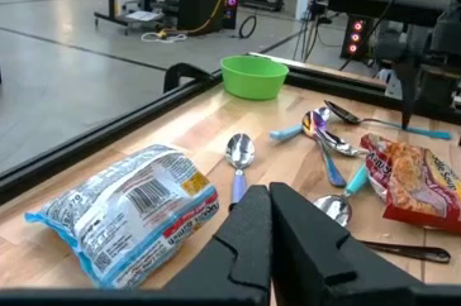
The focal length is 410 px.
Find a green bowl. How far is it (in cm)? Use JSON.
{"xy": [265, 73], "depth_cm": 76.0}
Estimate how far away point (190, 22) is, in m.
4.359
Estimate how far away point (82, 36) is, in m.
4.095
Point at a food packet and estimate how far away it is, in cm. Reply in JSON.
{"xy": [129, 214], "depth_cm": 30.1}
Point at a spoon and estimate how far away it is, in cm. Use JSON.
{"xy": [239, 144], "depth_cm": 50.5}
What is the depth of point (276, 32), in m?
4.669
